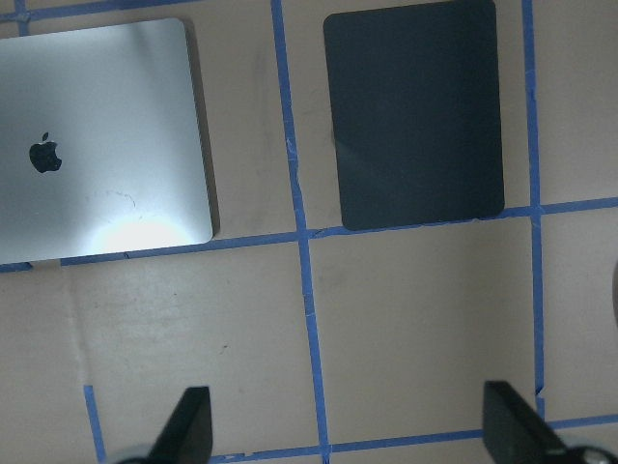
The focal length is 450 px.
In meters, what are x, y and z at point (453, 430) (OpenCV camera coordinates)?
(0.157, 0.219, 0.495)

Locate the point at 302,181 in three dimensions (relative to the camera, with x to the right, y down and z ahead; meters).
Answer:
(-0.008, -0.051, 0.451)

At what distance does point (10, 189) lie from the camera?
44.5cm

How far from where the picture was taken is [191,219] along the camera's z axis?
45.0 centimetres

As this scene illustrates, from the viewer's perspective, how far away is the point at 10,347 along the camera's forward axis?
1.568ft

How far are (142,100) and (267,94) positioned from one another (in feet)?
0.396

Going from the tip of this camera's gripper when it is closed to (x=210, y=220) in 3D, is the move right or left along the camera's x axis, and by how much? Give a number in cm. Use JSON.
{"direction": "left", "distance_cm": 11.2}

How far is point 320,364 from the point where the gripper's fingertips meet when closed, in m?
0.333

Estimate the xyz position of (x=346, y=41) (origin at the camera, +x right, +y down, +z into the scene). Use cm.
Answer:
(3.4, -18.2, 42.9)

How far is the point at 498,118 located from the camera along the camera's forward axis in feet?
1.446

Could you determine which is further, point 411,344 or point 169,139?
point 411,344

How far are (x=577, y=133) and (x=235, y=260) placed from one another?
14.43 inches

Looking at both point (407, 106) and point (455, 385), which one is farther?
point (455, 385)

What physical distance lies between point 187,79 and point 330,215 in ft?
0.624

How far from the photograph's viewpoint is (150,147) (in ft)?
1.441

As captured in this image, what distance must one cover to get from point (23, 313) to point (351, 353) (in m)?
0.349

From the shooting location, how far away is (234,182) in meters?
0.451

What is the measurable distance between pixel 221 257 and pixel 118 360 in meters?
0.160

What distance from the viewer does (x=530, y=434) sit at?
0.113 m

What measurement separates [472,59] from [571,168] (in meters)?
0.148

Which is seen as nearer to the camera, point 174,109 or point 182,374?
point 174,109

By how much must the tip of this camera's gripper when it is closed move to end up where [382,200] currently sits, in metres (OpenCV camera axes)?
(0.061, -0.089, 0.293)

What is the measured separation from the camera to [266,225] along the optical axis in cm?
45.8

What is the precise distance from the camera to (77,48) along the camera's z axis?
1.395ft

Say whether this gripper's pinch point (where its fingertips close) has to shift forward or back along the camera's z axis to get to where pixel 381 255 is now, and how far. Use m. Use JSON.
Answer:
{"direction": "forward", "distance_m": 0.303}
